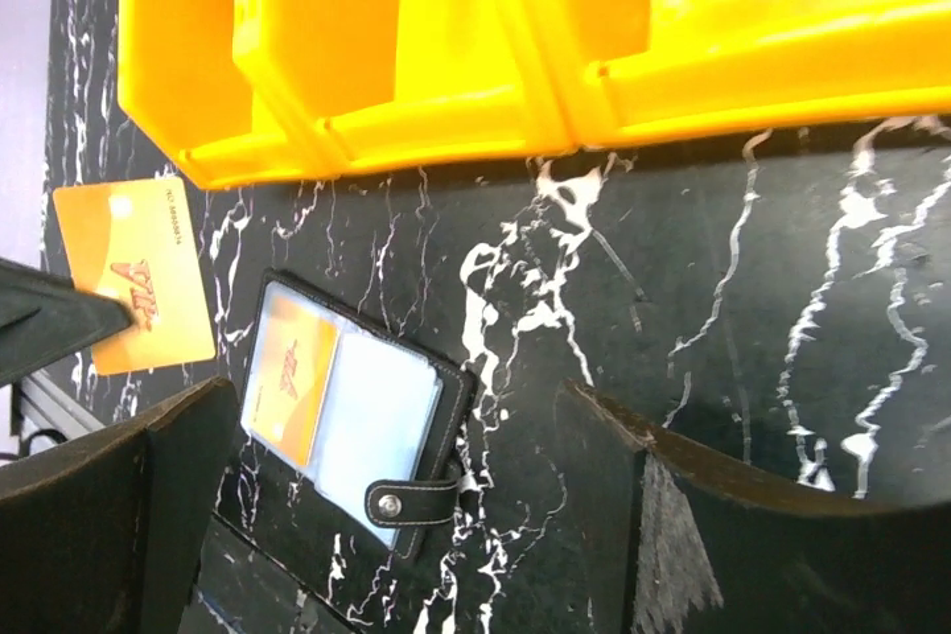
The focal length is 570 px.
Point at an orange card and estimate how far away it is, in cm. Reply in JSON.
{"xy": [122, 218], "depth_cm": 25.1}
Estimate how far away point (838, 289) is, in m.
0.170
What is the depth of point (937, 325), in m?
0.156
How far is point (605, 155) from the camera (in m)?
0.215
